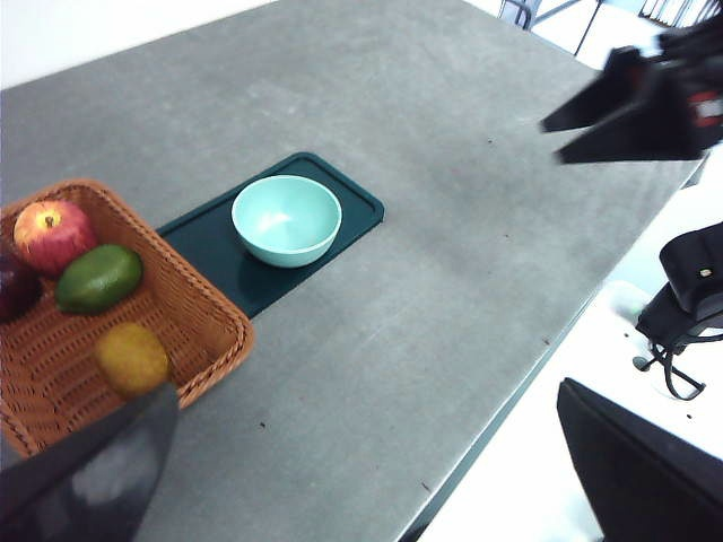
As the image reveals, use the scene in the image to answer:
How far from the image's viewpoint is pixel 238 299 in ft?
1.84

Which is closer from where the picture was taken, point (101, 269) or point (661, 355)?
point (101, 269)

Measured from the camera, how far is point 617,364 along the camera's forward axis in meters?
0.57

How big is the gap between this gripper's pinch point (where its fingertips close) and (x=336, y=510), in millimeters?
363

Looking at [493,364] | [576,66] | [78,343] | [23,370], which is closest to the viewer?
[23,370]

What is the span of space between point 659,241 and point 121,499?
0.77 meters

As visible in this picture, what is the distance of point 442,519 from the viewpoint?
449 mm

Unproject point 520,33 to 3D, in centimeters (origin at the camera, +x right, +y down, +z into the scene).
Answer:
(30.5, -48.5, 104.8)

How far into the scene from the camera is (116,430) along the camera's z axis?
0.10m

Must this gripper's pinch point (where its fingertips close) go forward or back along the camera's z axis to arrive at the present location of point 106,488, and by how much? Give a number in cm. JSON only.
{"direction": "back", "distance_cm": 2.9}

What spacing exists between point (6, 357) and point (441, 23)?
3.061ft

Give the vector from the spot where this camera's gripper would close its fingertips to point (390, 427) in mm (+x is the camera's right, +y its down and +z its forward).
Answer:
(18, 120, 369)

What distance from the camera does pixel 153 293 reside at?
0.53 meters

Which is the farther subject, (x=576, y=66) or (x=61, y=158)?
(x=576, y=66)

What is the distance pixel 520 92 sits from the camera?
2.987 ft

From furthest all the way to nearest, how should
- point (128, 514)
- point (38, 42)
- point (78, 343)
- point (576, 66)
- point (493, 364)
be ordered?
point (576, 66) → point (38, 42) → point (493, 364) → point (78, 343) → point (128, 514)

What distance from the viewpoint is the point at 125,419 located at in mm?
102

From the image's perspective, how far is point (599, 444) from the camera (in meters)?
0.10

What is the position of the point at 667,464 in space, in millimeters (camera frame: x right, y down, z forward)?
(48, 31, 83)

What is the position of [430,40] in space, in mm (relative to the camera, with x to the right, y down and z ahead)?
(116, -442, 982)

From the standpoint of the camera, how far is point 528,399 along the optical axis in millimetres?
533

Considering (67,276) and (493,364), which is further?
(493,364)

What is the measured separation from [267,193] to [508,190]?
34.7 centimetres

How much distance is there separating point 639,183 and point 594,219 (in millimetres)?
133

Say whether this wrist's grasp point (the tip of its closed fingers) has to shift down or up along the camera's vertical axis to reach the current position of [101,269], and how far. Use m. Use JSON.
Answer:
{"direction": "up", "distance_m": 0.032}

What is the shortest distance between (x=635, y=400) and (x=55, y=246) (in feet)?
1.97

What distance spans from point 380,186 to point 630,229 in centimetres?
35.5
